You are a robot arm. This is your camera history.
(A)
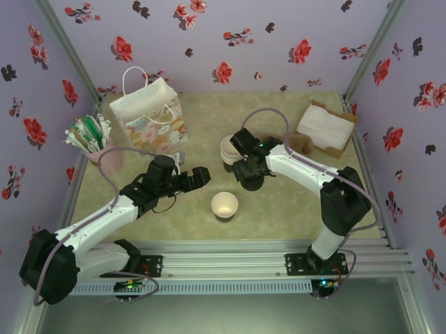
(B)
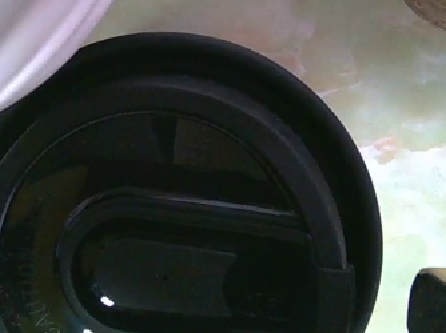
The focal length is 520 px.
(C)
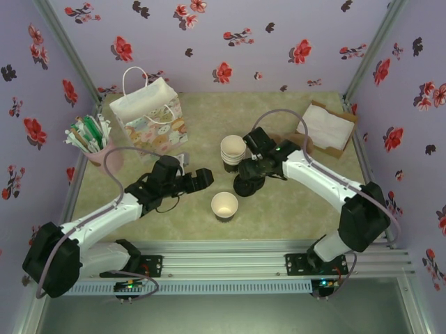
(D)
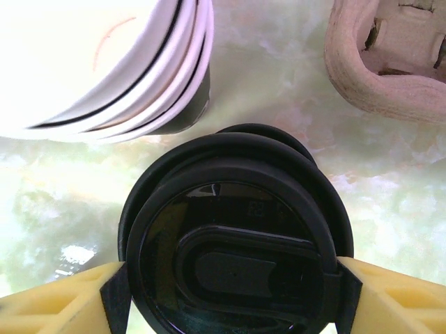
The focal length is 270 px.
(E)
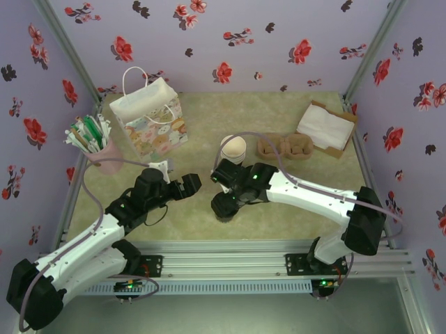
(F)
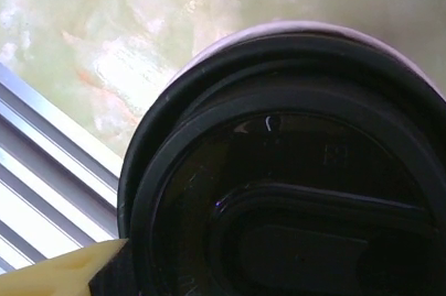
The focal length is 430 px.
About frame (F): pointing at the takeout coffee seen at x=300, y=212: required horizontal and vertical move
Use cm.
0.1 centimetres to the right, 1.3 centimetres up
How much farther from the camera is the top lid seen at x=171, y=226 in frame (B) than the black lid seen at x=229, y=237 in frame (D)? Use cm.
2.6 centimetres
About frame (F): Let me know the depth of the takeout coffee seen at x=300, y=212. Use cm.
8.7 centimetres
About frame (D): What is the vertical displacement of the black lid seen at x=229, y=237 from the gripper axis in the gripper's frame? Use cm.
1.6 centimetres up
